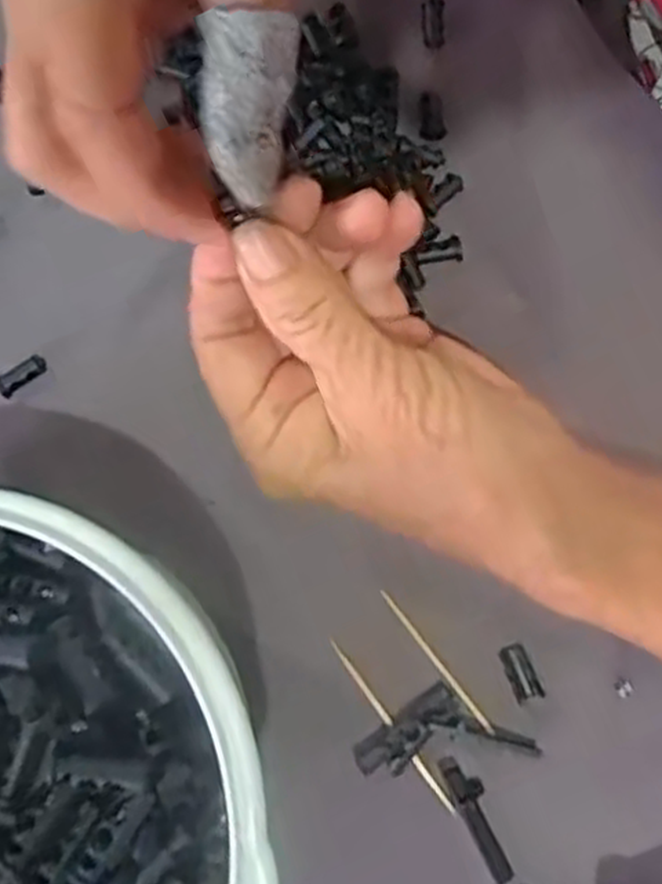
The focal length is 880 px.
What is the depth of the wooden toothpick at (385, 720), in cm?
27.2
